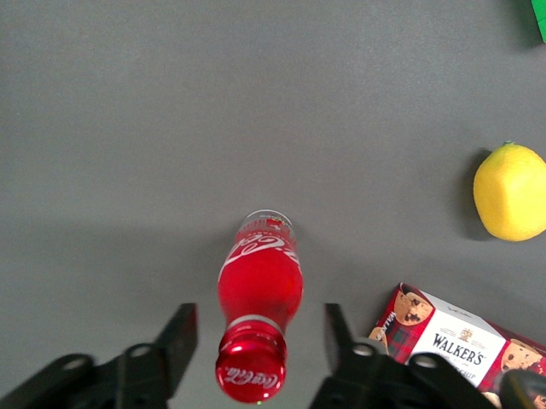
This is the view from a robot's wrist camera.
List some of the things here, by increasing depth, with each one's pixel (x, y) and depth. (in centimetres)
1. red coca-cola bottle: [260, 279]; 18.2 cm
2. yellow lemon: [509, 186]; 26.2 cm
3. red cookie box: [414, 320]; 28.9 cm

